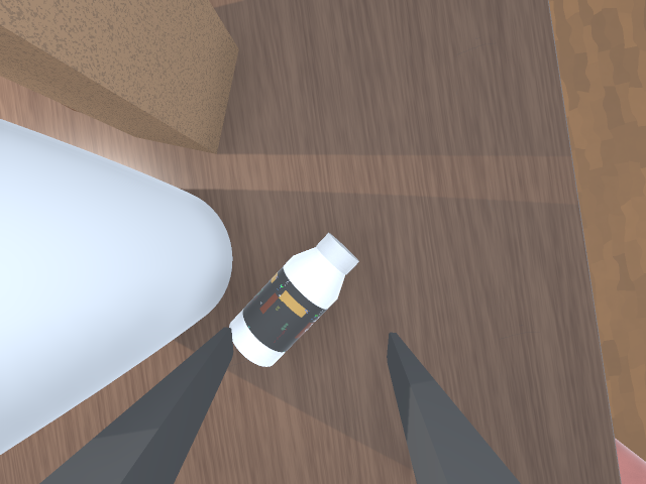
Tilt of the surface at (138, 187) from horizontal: 86°
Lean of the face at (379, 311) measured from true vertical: 90°
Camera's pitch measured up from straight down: 7°
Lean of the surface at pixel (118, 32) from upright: 0°
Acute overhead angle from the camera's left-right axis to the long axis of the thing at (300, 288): 47°
